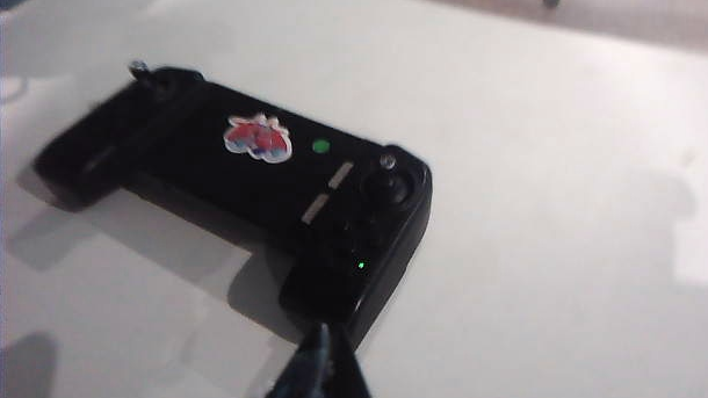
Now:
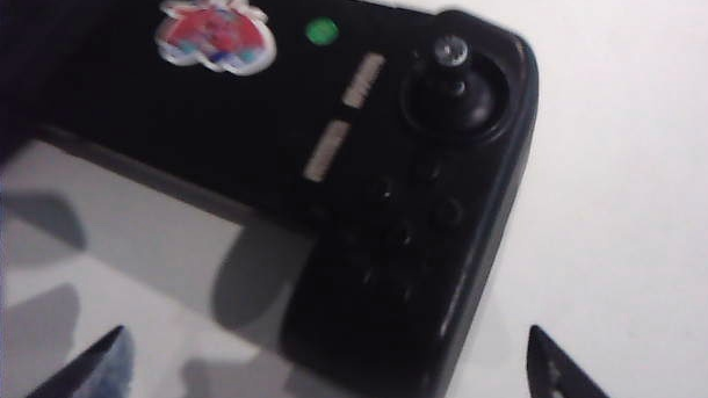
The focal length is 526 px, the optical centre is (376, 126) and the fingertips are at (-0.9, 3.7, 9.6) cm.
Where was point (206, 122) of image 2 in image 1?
[246, 185]
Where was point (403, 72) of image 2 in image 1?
[362, 172]
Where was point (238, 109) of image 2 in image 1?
[266, 181]
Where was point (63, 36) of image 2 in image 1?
[166, 125]
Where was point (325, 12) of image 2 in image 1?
[323, 135]
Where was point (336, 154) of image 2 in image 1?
[319, 211]
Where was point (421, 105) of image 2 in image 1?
[370, 189]
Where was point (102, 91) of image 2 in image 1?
[187, 160]
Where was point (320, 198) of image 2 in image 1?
[309, 231]
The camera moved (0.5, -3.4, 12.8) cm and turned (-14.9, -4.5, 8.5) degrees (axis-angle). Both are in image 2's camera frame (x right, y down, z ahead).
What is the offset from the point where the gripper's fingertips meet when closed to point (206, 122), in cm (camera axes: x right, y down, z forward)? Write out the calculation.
Match in image 1: (246, 185)
Lens distortion: small
Corrected for the turn = (246, 185) rotated by (14.9, 4.5, -8.5) degrees = (289, 63)
Disparity in x = 289 - 206 = 83 px
Pixels from centre = 289 - 376 = -87 px
Depth = (focal length · move right - pixels from centre · move ahead) / disparity = (526 · 0.5 - (-87) · 12.8) / 83 = (263 - (-1113.6)) / 83 = 1376.6 / 83 = 16.6 cm
Right of the camera = (x - centre x) · depth / focal length = (206 - 376) · 16.6 / 526 = -5.4 cm
Down from the camera = (y - centre y) · depth / focal length = (122 - 126) · 16.6 / 526 = -0.1 cm
From the fingertips = (right, down, depth) - fingertips = (-5.4, -0.1, 16.6) - (-0.9, 3.7, 9.6) = (-4.5, -3.8, 7.0) cm
Between the fingers? no
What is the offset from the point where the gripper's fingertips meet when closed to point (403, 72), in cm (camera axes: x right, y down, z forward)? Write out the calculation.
Match in image 1: (362, 172)
Lens distortion: small
Corrected for the turn = (362, 172) rotated by (14.9, 4.5, -8.5) degrees = (400, 33)
Disparity in y = 33 - 72 = -39 px
Pixels from centre = 33 - 126 = -93 px
Depth = (focal length · move down - pixels from centre · move ahead) / disparity = (526 · (-3.4) - (-93) · 12.8) / (-39) = (-1788.4 - (-1190.4)) / (-39) = -598 / (-39) = 15.3 cm
Right of the camera = (x - centre x) · depth / focal length = (403 - 376) · 15.3 / 526 = 0.8 cm
Down from the camera = (y - centre y) · depth / focal length = (72 - 126) · 15.3 / 526 = -1.6 cm
From the fingertips = (right, down, depth) - fingertips = (0.8, -1.6, 15.3) - (-0.9, 3.7, 9.6) = (1.7, -5.3, 5.7) cm
Between the fingers? no
